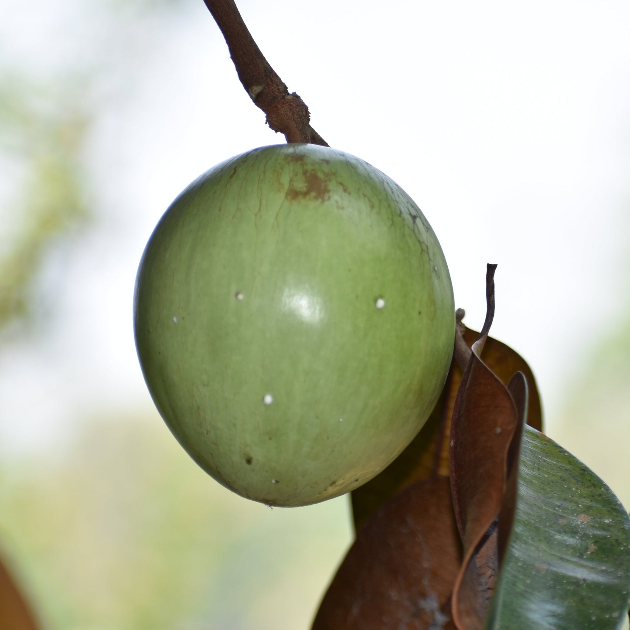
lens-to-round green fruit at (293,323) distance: 209 millimeters
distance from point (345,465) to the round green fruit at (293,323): 35 millimeters
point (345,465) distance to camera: 223 millimeters
